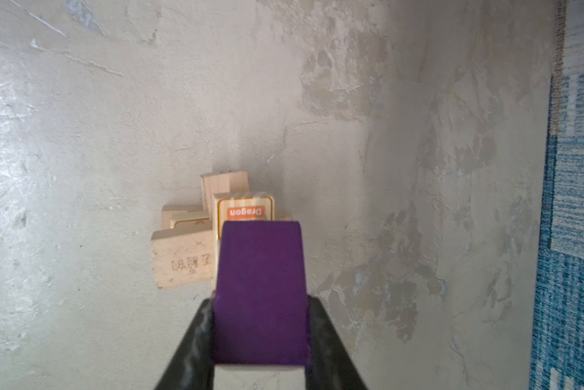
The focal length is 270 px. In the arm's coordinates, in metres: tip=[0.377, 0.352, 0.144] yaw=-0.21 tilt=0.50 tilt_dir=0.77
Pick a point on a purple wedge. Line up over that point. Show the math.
Purple wedge: at (259, 260)
Spot straight below the gripper: (255, 319)
Gap right in the image ≈ 0.001 m
Gap up in the image ≈ 0.020 m
Image right, in the arm's axes = (cos(yaw), sin(yaw)) = (cos(-0.21), sin(-0.21)) = (0.978, -0.208)
Image up, in the arm's axes = (-sin(yaw), cos(yaw)) = (0.208, 0.978)
Move = gap right × image right + gap up × image up = 0.001 × (0.978, -0.208) + 0.020 × (0.208, 0.978) = (0.005, 0.019) m
Target = tip + move = (0.377, 0.352) + (0.005, 0.019) = (0.382, 0.371) m
Distance to move = √(0.005² + 0.019²) = 0.01965 m
Lined up already (within 0.02 m)? 0.01965 < 0.02, so yes
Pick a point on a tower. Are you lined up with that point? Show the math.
Tower: at (183, 260)
Spot straight below the gripper: (255, 319)
Gap right in the image ≈ -0.022 m
Gap up in the image ≈ 0.002 m
Image right, in the arm's axes = (cos(yaw), sin(yaw)) = (cos(-0.21), sin(-0.21)) = (0.978, -0.208)
Image up, in the arm's axes = (-sin(yaw), cos(yaw)) = (0.208, 0.978)
Move = gap right × image right + gap up × image up = -0.022 × (0.978, -0.208) + 0.002 × (0.208, 0.978) = (-0.021, 0.007) m
Target = tip + move = (0.377, 0.352) + (-0.021, 0.007) = (0.356, 0.359) m
Distance to move = √((-0.021)² + 0.007²) = 0.022 m
Lined up (within 0.02 m)? 0.022 ≥ 0.02, so no
